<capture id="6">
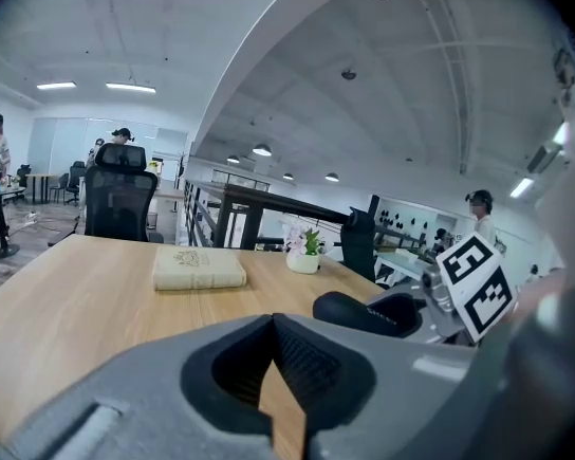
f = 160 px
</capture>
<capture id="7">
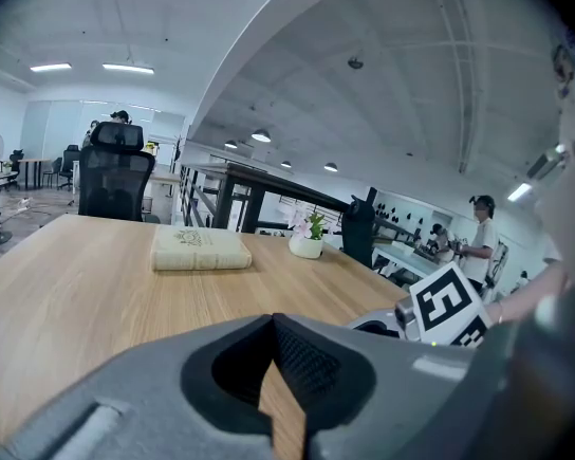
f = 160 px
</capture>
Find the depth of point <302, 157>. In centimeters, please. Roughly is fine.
653cm
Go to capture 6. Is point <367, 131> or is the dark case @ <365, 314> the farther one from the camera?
Point <367, 131>
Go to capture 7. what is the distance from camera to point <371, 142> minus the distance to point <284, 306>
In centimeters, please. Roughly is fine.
441cm
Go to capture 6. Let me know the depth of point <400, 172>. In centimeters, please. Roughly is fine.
526cm
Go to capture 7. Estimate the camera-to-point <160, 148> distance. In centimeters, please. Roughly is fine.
357cm
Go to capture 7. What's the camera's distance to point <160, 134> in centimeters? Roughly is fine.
333cm
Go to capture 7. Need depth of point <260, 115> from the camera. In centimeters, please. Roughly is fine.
451cm
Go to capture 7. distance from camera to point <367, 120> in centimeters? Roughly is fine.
369cm
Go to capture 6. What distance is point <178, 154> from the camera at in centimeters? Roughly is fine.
390cm
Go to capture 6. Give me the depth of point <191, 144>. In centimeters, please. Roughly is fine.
389cm
